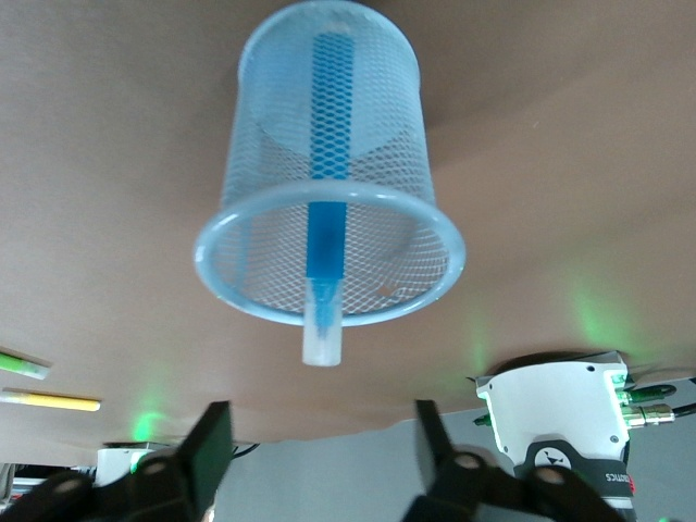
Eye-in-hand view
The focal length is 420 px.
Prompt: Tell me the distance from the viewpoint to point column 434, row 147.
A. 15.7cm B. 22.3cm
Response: B

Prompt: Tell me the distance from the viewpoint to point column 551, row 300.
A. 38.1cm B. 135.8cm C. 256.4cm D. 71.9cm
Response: A

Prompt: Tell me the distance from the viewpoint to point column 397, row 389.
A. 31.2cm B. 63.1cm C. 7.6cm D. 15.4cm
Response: B

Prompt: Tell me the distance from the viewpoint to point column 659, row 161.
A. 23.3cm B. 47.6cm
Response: A

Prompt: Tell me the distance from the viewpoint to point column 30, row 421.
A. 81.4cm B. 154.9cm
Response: A

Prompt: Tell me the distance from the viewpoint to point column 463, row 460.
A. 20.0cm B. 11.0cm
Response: B

